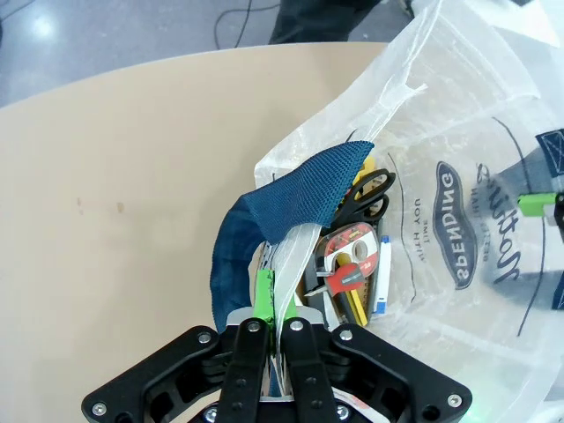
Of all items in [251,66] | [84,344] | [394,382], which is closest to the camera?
[394,382]

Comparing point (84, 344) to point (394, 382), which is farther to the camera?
point (84, 344)

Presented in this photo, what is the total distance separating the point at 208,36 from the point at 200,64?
3.171 ft

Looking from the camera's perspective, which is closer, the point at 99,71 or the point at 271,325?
the point at 271,325

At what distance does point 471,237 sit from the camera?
0.291 metres

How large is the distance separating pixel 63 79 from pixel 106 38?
249mm

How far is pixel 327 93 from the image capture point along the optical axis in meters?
0.423

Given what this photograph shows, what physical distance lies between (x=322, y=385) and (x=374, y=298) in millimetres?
320

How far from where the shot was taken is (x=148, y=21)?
43.26 inches

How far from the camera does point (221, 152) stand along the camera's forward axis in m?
0.386

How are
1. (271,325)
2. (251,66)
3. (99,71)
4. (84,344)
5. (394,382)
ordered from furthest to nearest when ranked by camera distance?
(99,71) → (251,66) → (84,344) → (271,325) → (394,382)

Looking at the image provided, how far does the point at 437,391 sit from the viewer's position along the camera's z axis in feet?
0.242

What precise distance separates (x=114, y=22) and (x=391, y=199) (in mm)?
1364

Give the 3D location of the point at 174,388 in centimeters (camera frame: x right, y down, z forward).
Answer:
(-3.4, 5.4, 8.7)

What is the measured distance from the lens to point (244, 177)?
392mm

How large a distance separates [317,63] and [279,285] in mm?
387

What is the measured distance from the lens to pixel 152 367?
8.5 centimetres

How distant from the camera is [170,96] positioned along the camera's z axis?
1.231 ft

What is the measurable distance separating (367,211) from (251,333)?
0.996 feet

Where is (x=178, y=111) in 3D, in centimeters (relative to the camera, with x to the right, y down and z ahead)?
(-13.1, -13.2, 37.7)

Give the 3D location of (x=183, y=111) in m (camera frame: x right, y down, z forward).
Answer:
(-0.124, -0.132, 0.378)

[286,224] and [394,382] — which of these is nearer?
[394,382]

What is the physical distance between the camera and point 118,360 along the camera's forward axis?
338 millimetres
